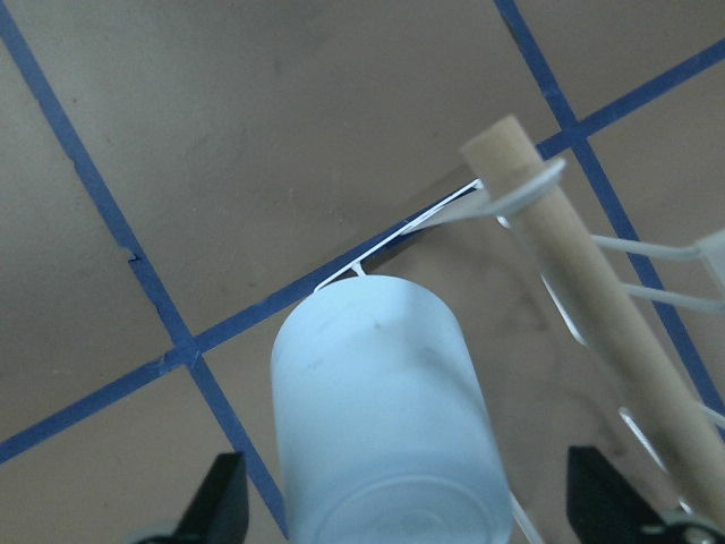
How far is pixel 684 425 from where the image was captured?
122mm

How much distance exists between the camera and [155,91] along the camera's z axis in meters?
0.275

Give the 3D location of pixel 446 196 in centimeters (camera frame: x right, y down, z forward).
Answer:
(4.4, -4.1, 28.3)

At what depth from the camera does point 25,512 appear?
0.276 meters

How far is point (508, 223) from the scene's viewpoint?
0.283 meters

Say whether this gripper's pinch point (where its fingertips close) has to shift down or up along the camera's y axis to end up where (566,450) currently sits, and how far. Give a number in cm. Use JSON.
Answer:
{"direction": "down", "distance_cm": 4.0}

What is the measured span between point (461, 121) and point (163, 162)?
0.523ft

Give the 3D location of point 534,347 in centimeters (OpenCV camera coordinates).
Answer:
(9.2, 4.1, 28.6)

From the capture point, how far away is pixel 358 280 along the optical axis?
0.185m

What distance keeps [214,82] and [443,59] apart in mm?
122

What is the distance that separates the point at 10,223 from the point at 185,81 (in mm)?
117

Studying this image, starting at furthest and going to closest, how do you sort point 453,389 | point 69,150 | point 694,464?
point 69,150 > point 453,389 > point 694,464

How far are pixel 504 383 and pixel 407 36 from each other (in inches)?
7.62

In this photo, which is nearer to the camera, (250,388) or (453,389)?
(453,389)

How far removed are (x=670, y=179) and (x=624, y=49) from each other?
0.076 m

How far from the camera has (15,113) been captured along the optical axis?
0.272 m

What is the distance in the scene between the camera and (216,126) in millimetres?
277

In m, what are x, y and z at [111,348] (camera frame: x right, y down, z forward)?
(-0.133, 0.040, 0.277)

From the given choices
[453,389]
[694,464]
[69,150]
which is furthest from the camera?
[69,150]

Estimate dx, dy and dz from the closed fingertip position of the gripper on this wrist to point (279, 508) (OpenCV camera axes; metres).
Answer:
(-0.058, 0.069, 0.123)

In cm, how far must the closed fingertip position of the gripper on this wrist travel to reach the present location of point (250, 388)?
14.1

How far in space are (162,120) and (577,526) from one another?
0.258 meters

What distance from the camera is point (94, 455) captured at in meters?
0.278

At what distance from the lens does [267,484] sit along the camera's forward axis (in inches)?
11.11

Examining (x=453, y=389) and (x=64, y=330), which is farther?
(x=64, y=330)

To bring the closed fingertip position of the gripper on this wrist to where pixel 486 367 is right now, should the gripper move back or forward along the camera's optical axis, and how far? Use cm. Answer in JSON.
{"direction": "forward", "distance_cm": 12.5}

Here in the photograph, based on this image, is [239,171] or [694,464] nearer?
[694,464]
